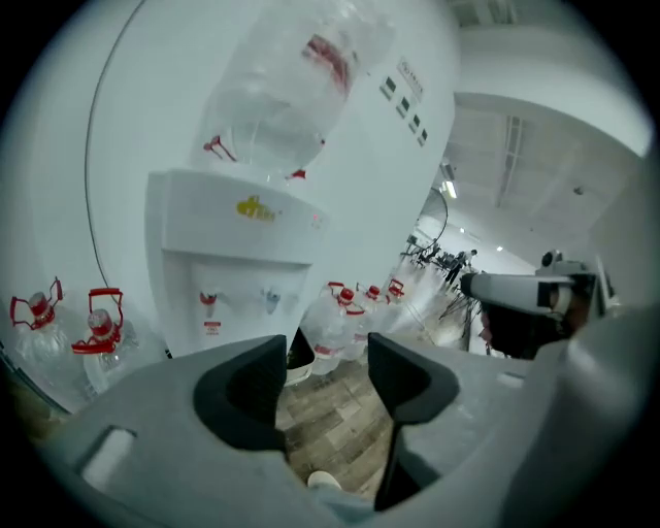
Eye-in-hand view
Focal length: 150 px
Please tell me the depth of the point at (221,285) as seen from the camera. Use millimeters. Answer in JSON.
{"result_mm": 248}
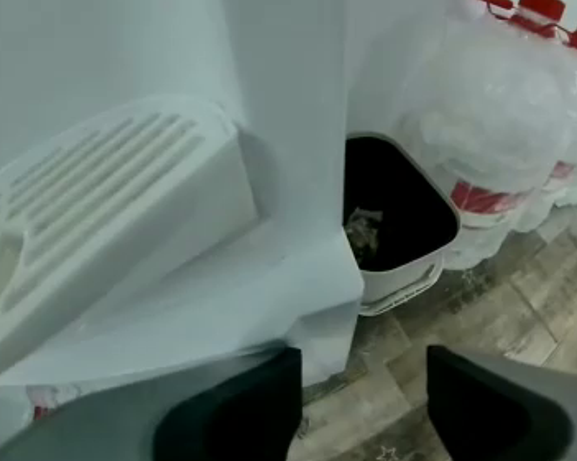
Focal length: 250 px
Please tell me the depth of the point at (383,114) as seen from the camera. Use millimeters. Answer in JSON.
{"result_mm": 390}
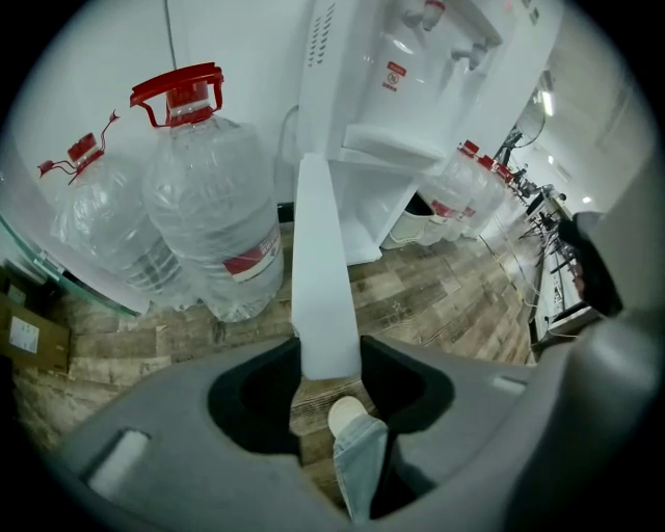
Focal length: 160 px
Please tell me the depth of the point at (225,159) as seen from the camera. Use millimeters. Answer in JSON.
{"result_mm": 163}
